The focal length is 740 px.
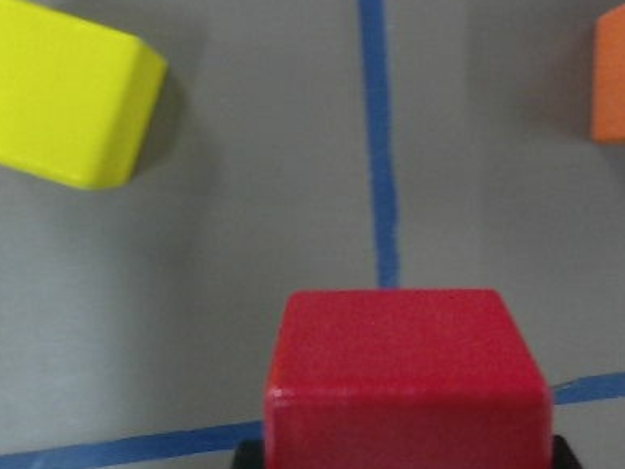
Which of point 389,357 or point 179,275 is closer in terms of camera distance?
point 389,357

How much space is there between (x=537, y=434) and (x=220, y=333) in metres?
0.159

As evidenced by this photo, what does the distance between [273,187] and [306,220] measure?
17 millimetres

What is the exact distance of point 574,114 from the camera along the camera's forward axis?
0.265 meters

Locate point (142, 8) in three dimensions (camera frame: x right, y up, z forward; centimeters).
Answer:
(-5.9, 7.9, 25.9)

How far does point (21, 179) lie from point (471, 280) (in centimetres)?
16.4

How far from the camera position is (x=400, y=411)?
0.132m

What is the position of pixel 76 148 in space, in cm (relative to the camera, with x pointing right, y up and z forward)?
(-7.1, 2.6, 22.5)

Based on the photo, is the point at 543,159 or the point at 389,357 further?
the point at 543,159

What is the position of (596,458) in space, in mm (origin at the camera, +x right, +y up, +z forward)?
(108, -85, 282)

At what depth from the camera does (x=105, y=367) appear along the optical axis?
0.893ft

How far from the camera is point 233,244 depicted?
0.882 ft

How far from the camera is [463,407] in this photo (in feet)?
0.430

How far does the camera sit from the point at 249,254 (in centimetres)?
26.9

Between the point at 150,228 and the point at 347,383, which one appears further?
the point at 150,228

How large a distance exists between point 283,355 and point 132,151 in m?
0.133

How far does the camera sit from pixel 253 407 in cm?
27.5

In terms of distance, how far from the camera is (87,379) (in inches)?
10.73

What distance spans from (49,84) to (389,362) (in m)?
0.141

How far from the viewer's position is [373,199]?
0.268 metres
